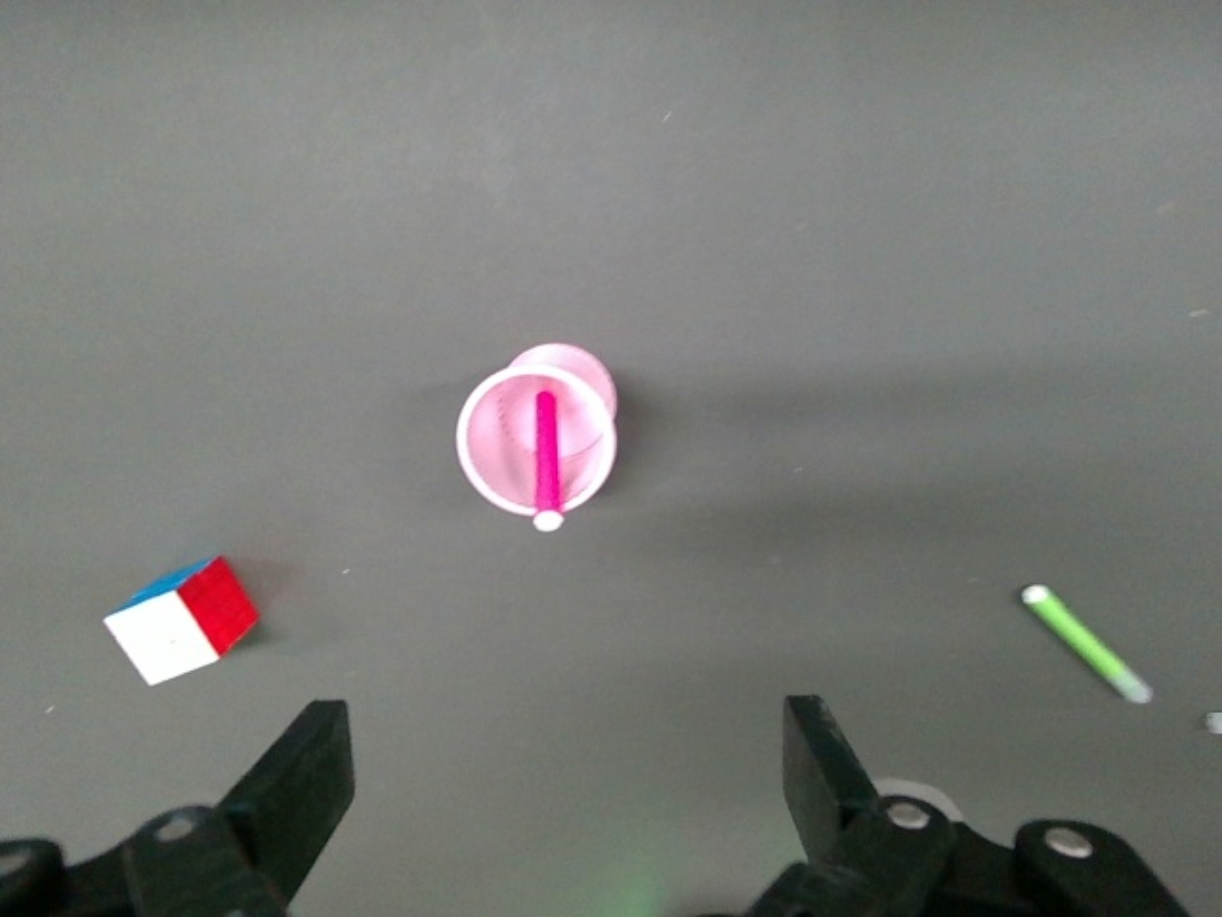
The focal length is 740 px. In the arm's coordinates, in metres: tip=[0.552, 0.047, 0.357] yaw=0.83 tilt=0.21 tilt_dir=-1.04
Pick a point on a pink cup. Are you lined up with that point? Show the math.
Pink cup: at (503, 430)
Going straight down, the gripper lands at: (633, 407)
Offset right in the picture ~ -0.088 m
Offset up in the picture ~ -0.011 m
Picture right, in the arm's axes = (cos(yaw), sin(yaw)) = (cos(0.83), sin(0.83)) = (0.675, 0.738)
Picture up, in the arm's axes = (-sin(yaw), cos(yaw)) = (-0.738, 0.675)
Move = offset right * picture right + offset up * picture up = -0.088 * (0.675, 0.738) + (-0.011) * (-0.738, 0.675) = (-0.051, -0.072) m
New position = tip + move = (0.552, 0.047) + (-0.051, -0.072) = (0.501, -0.025) m
Distance to move = sqrt((-0.051)**2 + (-0.072)**2) = 0.088 m
Lined up (within 0.02 m)? 0.088 >= 0.02, so no
